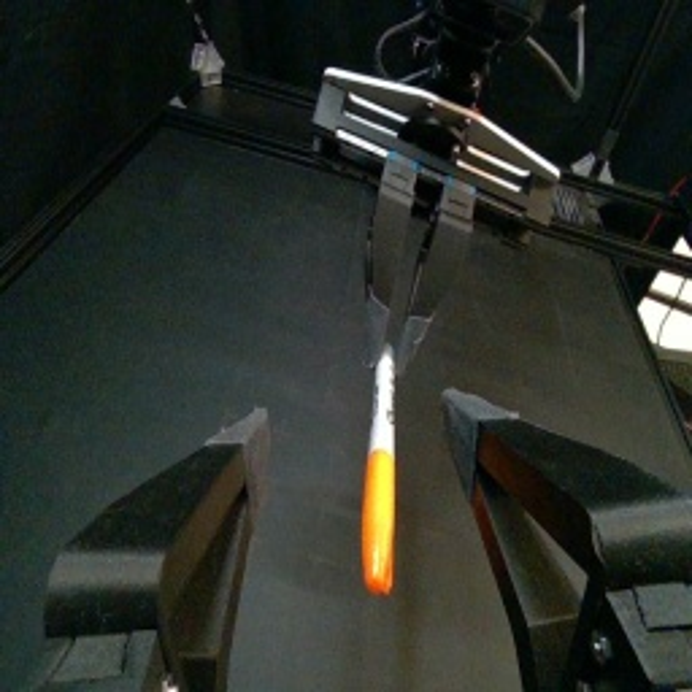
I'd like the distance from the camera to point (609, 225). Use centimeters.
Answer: 79.6 cm
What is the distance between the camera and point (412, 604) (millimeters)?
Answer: 305 mm
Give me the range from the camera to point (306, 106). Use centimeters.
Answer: 76.5 cm
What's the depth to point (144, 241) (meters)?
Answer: 0.483 m
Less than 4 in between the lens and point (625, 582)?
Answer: Yes
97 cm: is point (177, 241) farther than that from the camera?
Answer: No
